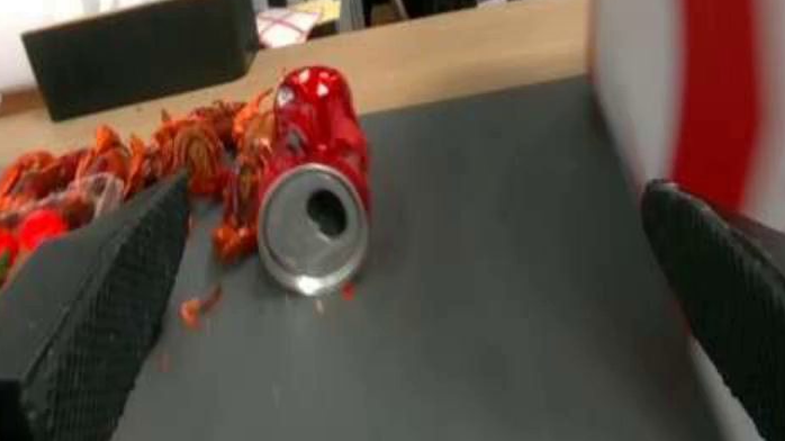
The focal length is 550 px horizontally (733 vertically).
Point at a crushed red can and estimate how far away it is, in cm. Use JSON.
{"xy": [317, 181], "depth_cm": 25.7}
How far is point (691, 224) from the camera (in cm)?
10.3
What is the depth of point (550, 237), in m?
0.272
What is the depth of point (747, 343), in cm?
8.9
